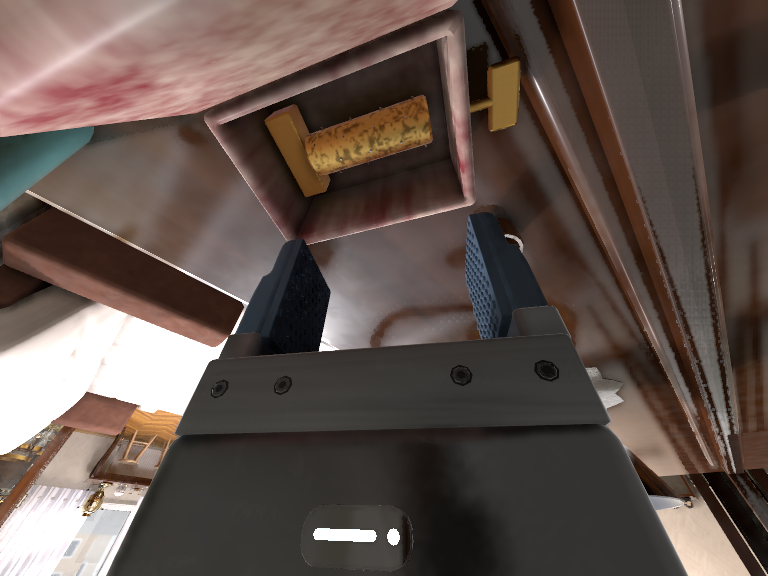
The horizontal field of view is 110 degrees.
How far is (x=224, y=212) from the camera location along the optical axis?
27.5 cm

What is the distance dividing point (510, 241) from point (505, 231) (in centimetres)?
3.8

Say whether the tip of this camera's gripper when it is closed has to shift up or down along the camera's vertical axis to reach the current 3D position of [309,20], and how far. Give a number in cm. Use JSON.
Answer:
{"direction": "up", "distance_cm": 5.3}

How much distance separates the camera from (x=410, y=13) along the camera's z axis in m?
0.10

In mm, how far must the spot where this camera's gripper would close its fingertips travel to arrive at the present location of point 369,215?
78

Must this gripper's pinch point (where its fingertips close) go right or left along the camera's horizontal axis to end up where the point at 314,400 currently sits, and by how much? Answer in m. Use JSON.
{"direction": "left", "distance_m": 0.019}

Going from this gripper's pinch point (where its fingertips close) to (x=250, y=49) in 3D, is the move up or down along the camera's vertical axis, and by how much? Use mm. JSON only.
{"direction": "up", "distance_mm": 51}

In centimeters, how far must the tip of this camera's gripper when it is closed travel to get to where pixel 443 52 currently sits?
12.0

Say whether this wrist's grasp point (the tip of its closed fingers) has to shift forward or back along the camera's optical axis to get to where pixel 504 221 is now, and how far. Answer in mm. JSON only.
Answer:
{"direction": "forward", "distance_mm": 132}

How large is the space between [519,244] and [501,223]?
2.6cm

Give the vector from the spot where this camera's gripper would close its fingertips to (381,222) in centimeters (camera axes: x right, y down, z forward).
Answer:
(-0.4, -3.2, 6.0)

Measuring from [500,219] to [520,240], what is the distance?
2.9 centimetres

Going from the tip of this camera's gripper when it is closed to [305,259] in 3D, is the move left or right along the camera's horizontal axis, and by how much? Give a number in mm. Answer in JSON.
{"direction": "left", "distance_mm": 38}

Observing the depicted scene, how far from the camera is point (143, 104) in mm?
89

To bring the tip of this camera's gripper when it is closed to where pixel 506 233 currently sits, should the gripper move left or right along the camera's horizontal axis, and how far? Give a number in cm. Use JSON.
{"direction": "right", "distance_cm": 11.0}

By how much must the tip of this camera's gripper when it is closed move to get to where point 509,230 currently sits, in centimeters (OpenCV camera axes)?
(11.4, -3.9, 12.1)

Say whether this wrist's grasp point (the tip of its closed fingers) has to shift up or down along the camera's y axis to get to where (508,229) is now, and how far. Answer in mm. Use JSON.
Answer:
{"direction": "up", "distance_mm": 40}

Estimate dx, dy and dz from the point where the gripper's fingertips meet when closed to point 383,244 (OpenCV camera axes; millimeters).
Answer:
(-3, -34, 166)

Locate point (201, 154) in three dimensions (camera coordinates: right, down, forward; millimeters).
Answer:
(-158, -116, 234)

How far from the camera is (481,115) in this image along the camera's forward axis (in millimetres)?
206
